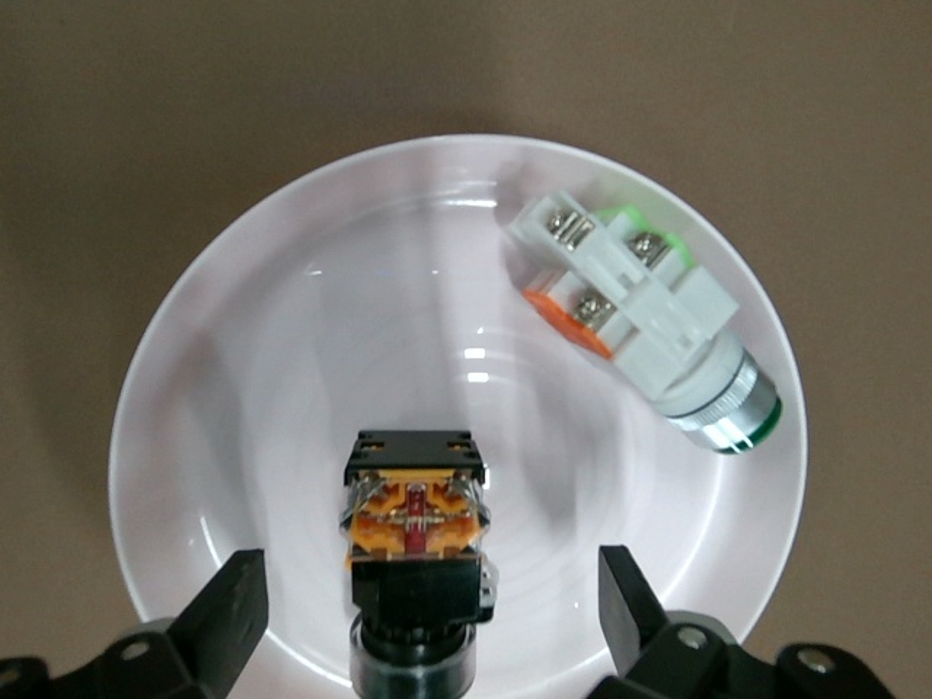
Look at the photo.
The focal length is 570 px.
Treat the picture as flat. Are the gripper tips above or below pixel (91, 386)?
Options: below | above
below
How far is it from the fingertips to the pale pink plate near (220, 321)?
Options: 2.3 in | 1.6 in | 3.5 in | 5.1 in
3.5 in
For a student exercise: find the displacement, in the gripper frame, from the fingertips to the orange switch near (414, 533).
0.1 in to the left; 0.7 in up; 1.0 in back
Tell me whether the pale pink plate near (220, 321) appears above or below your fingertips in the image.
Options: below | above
above
